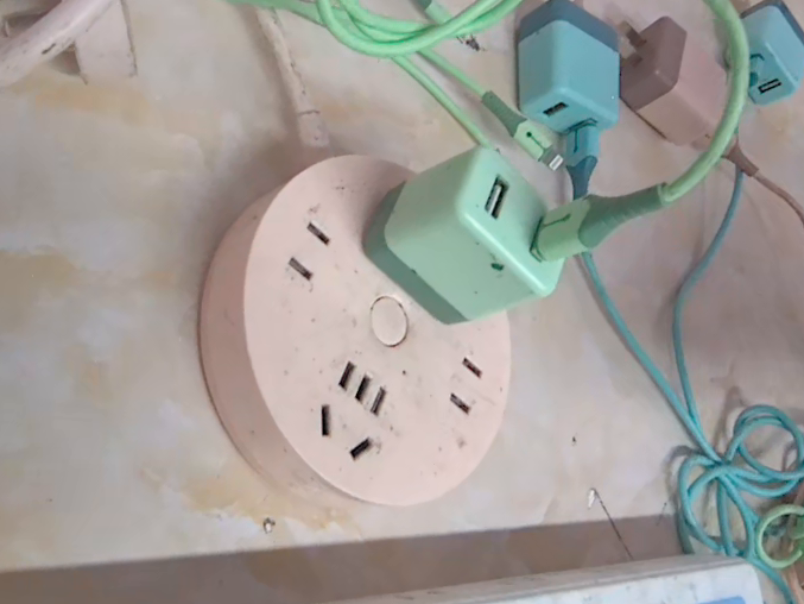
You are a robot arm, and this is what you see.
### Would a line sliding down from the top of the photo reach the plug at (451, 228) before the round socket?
yes

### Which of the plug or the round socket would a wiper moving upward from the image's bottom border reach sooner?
the round socket

